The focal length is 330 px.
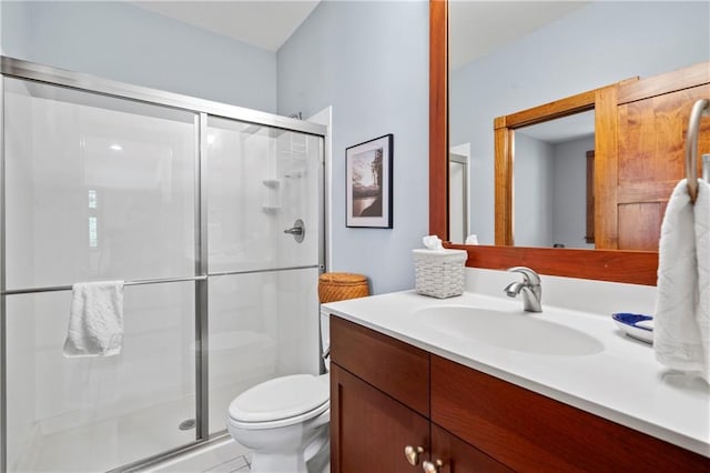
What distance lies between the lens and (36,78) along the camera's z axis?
1.33 metres

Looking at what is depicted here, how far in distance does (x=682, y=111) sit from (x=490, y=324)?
2.30 ft

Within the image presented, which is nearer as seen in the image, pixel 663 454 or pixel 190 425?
pixel 663 454

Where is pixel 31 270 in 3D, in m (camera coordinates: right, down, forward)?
(-1.44, 0.15, 1.49)

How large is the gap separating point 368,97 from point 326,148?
1.54 feet

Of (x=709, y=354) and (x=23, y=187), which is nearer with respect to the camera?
(x=709, y=354)

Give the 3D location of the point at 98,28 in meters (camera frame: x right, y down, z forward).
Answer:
(-1.55, -1.25, 2.01)

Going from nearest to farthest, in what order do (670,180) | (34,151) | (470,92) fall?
1. (670,180)
2. (470,92)
3. (34,151)

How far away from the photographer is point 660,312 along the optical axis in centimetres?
54

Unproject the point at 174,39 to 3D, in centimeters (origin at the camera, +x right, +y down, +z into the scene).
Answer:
(-123, -134, 228)

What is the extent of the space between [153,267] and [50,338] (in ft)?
1.79

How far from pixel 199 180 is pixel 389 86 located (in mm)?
1087

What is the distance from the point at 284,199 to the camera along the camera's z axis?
212cm

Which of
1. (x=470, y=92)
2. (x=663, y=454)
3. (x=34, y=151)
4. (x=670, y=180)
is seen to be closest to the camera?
(x=663, y=454)

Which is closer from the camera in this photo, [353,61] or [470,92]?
[470,92]

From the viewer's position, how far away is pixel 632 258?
85 cm

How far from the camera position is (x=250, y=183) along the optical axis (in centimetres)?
204

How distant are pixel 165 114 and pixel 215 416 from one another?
162cm

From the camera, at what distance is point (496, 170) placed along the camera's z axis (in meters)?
1.18

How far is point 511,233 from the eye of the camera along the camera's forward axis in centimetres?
113

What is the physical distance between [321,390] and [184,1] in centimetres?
241

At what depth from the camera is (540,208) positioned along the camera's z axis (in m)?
1.06

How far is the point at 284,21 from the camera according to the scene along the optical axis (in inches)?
90.4
